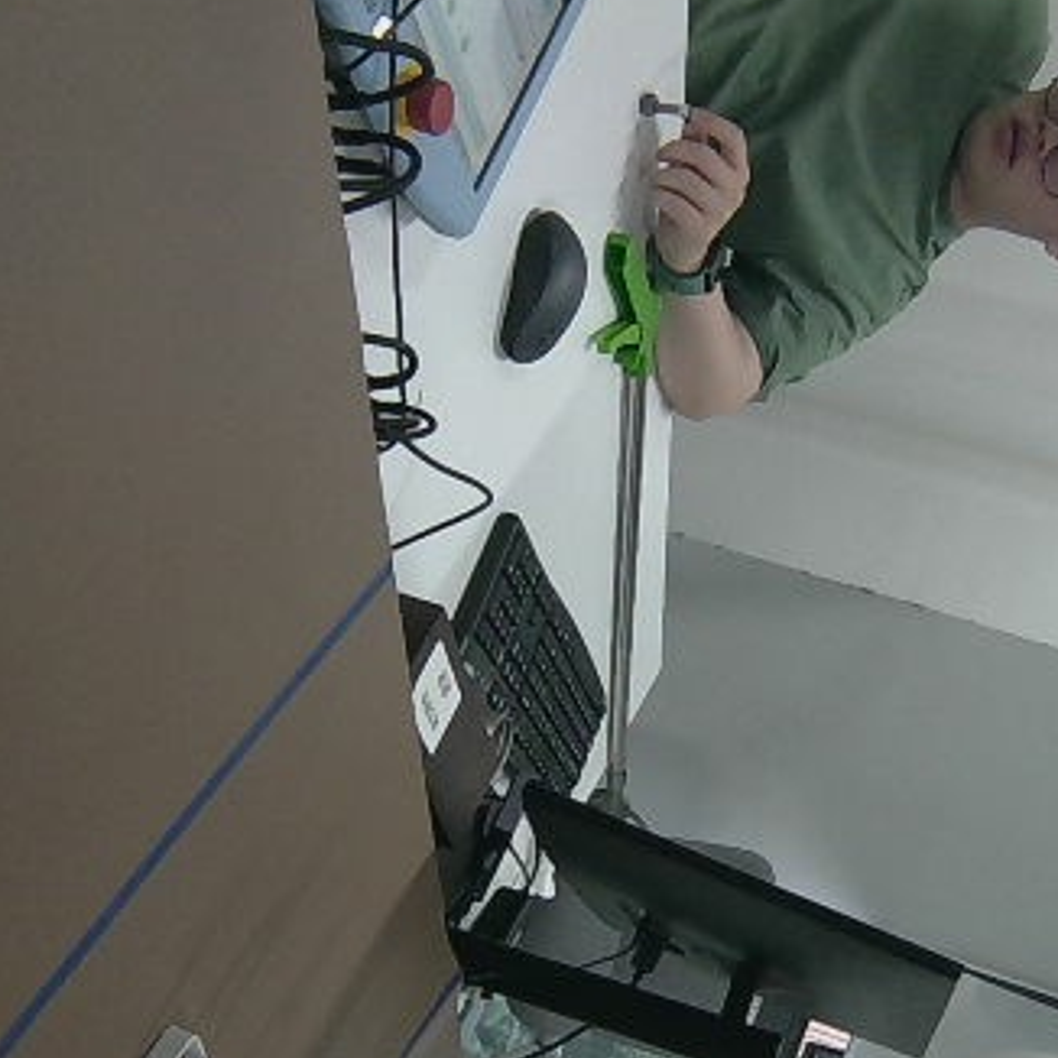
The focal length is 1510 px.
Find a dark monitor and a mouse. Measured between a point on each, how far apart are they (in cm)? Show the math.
Dark monitor: at (858, 978), depth ≈ 107.0 cm
Mouse: at (550, 270), depth ≈ 107.0 cm
Difference in the image plane ≈ 54.8 cm
Depth difference = 107.0 − 107.0 = 0.0 cm
Straight-line distance = √(difference in the image plane² + depth difference²) = √(54.8² + 0.0²) = 54.8 cm
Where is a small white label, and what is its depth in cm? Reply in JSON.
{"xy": [439, 679], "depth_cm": 99.7}
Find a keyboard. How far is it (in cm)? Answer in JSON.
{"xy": [511, 627], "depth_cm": 123.5}
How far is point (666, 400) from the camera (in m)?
1.513
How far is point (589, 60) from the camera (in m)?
1.082
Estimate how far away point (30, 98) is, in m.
0.452
